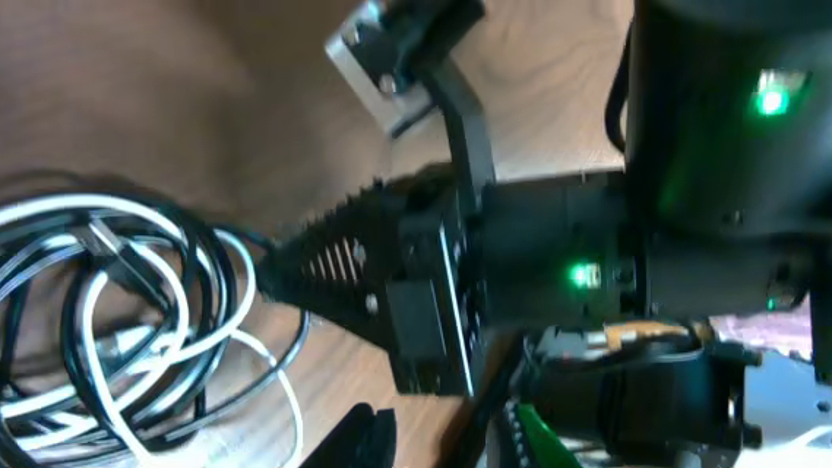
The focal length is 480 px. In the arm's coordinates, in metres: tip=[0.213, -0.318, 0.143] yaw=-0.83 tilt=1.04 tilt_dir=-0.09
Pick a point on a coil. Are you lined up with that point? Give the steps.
Coil: at (119, 321)
Where the gripper would land if lowered straight down: (157, 385)
Error right in the picture ≈ -0.012 m
Error up in the picture ≈ 0.024 m
Picture right, in the arm's axes = (cos(yaw), sin(yaw)) = (cos(-0.83), sin(-0.83)) = (0.675, -0.738)
Picture up, in the arm's axes = (-sin(yaw), cos(yaw)) = (0.738, 0.675)
Move = error right · picture right + error up · picture up = -0.012 · (0.675, -0.738) + 0.024 · (0.738, 0.675) = (0.010, 0.025) m
Target = tip + move = (0.213, -0.318) + (0.010, 0.025) = (0.223, -0.293) m
Length of the move = √(0.010² + 0.025²) = 0.027 m
Lined up (within 0.02 m)? 0.027 ≥ 0.02, so no
